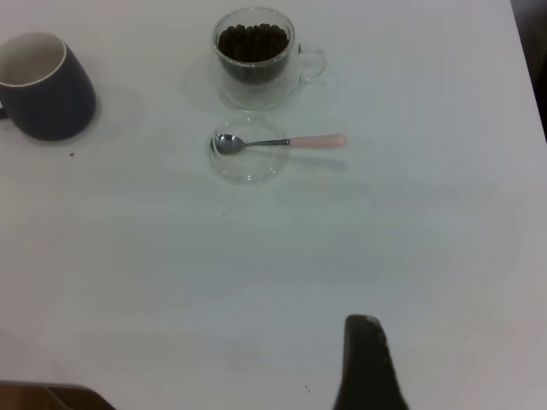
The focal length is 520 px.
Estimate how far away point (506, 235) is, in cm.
51.1
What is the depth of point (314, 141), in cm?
54.4
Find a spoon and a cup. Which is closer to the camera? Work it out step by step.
Spoon: pixel (228, 144), depth: about 56.9 cm
Cup: pixel (46, 89), depth: about 51.3 cm
Compare the depths: 51.3 < 56.9
Closer to the camera: cup
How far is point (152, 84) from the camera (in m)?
0.613
